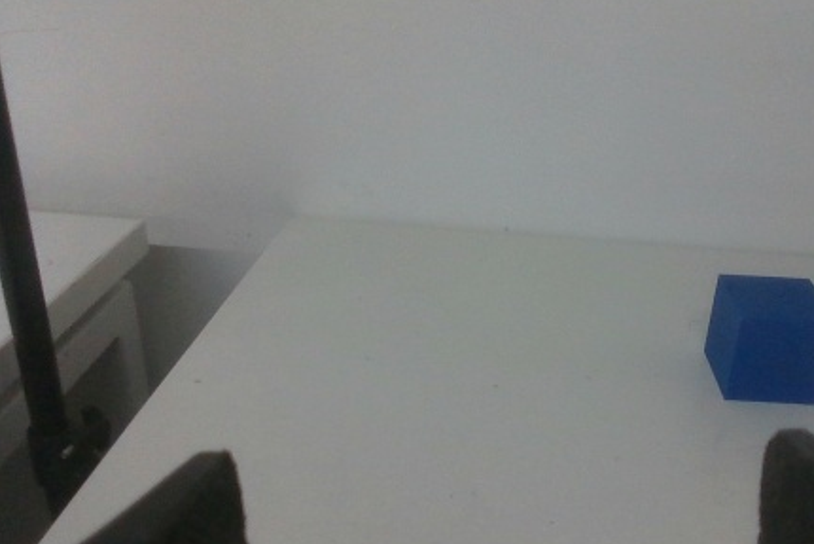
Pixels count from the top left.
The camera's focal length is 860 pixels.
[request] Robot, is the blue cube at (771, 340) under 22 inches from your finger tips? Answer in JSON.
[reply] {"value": true}
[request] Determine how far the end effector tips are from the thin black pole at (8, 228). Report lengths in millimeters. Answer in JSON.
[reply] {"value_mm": 410}
